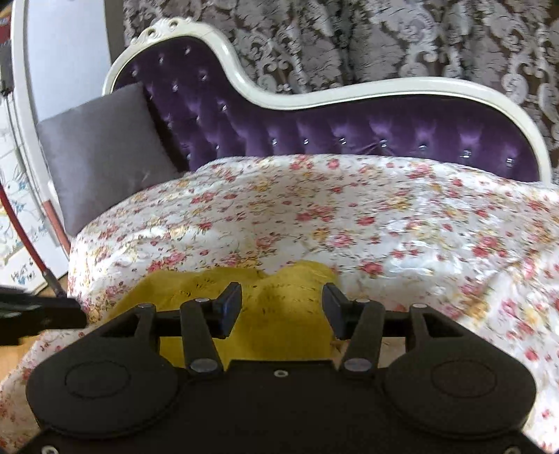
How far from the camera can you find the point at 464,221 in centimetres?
29.7

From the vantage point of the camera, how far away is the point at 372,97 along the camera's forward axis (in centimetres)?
49.8

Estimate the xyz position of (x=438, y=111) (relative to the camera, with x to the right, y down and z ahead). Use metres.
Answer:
(0.315, -0.238, 0.418)

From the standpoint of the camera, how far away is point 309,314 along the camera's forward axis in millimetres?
178

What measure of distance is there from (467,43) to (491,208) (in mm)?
374

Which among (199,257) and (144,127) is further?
(144,127)

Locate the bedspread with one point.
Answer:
[349,217]

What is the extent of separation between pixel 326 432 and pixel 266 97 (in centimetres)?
73.8

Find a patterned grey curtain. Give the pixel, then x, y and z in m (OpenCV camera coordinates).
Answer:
[349,42], at (0.163, -0.450, 0.494)

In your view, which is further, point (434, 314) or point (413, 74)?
point (413, 74)

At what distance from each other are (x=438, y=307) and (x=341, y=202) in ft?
0.78

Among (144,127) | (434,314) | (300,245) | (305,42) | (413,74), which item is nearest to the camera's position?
(434,314)

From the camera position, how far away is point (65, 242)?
72.1cm

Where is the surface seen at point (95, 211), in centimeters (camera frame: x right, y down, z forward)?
(-47.0, -4.4, 53.4)

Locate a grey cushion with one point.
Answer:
(105, 154)

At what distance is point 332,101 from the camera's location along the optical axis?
55.8 cm

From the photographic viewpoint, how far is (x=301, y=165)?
547mm

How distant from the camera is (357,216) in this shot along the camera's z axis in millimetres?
350

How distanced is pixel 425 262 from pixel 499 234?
14.6 centimetres

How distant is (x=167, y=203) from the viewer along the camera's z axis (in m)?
0.52
